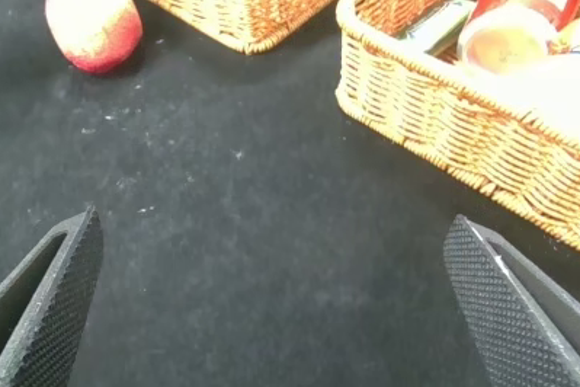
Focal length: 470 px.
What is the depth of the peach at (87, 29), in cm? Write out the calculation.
Real span ≈ 7.1 cm
Edge pixels: (50, 29), (143, 29)
Span in pixels = 143 − 50 = 93 px
Depth = focal length × real span / span in pixels = 470 × 7.1 / 93 = 35.9 cm
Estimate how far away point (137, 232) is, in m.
0.308
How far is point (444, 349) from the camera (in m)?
0.238
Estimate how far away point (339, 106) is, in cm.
33.3
